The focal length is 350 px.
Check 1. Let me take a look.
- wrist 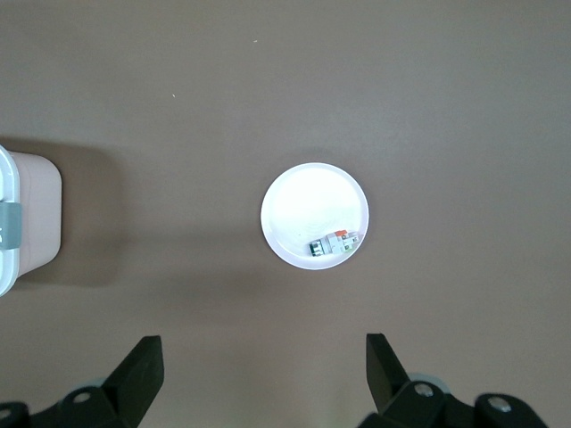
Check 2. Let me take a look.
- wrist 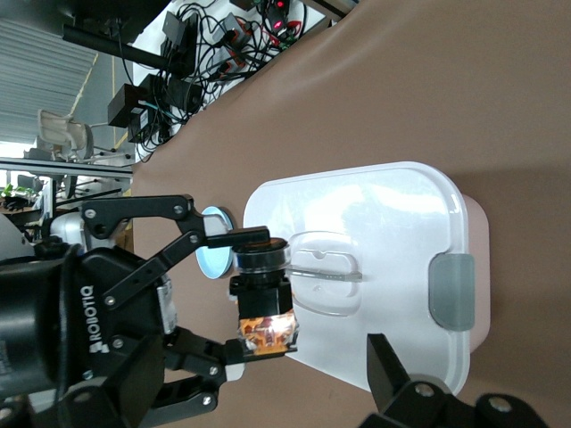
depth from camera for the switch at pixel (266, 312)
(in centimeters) 22.7cm
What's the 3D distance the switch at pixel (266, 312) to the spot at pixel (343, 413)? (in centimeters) 44.1cm
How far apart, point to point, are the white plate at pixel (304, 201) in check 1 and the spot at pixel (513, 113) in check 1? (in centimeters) 38.4cm
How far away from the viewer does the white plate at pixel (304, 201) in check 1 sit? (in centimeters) 59.8cm
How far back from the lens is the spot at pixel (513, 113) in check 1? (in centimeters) 57.6cm
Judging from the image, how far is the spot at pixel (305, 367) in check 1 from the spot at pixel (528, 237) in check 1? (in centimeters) 46.2cm
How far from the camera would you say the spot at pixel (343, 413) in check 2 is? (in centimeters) 56.5cm
